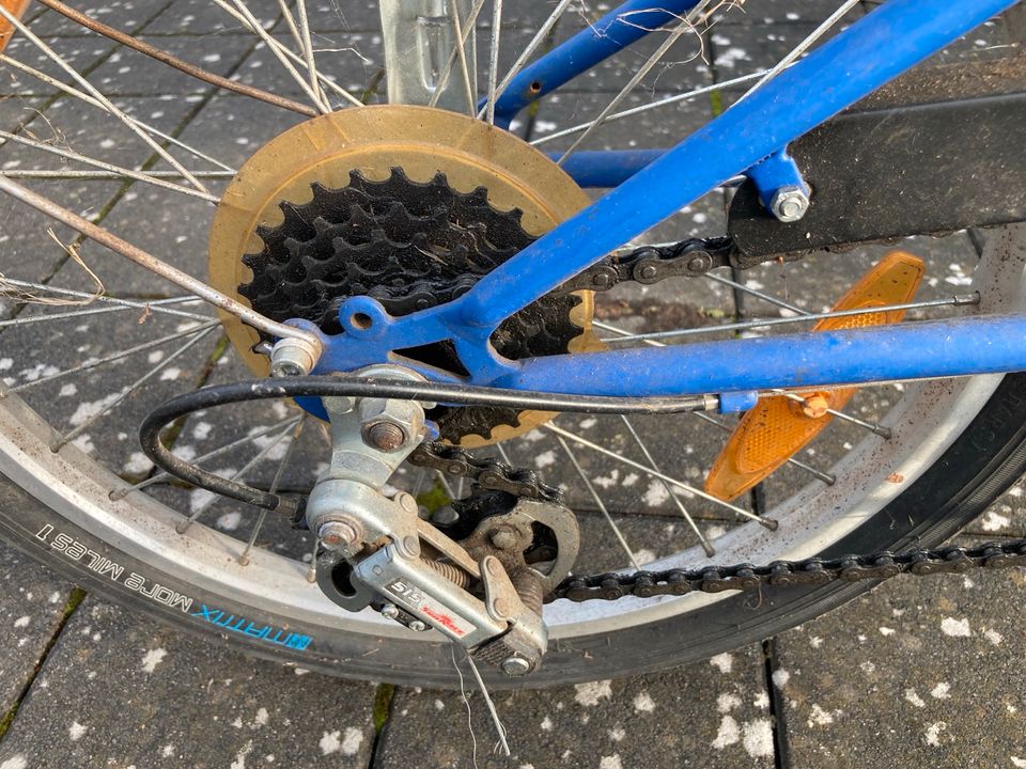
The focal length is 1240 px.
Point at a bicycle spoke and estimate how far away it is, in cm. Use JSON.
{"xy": [784, 322], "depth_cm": 44.1}
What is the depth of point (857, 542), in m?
0.482
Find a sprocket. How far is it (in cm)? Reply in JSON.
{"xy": [402, 270], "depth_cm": 41.5}
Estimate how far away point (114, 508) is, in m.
0.496
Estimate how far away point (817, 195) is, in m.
0.376
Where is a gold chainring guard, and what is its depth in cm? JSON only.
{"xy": [375, 162], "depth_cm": 40.5}
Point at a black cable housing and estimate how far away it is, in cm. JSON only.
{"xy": [366, 389], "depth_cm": 38.4}
